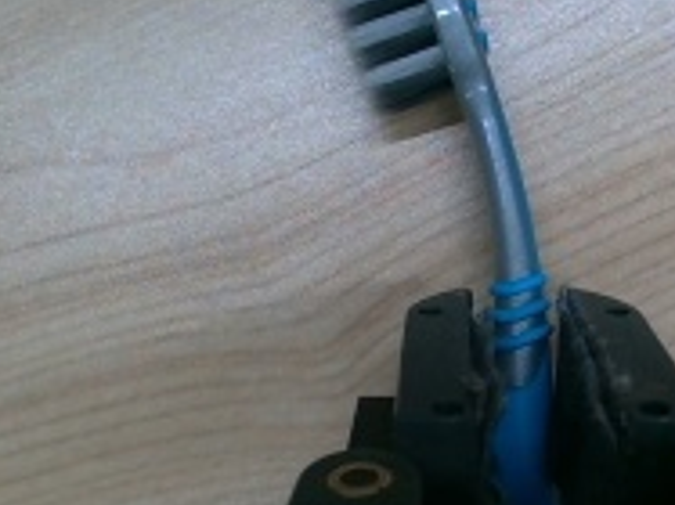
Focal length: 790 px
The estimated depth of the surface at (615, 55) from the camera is 11.1 cm.
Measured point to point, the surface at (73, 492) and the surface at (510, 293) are 7.1 cm apart.
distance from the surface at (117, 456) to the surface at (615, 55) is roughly 9.2 cm
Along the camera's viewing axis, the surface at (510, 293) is 8.6 cm out.
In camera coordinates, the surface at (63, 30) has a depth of 12.3 cm.
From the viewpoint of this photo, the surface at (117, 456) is 11.6 cm away.
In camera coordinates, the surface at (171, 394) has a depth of 11.5 cm.
